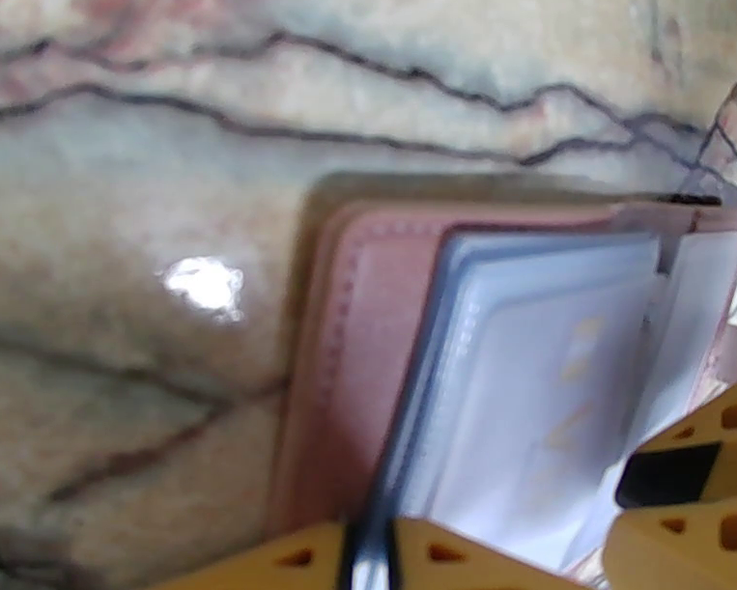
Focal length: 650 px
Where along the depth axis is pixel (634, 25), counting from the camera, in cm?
10.3 cm
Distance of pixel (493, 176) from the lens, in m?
0.091 m
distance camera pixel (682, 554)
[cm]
9.2 cm
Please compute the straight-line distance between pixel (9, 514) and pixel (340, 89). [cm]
6.1 cm
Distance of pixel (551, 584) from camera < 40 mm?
no
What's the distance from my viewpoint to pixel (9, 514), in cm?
6.1 cm
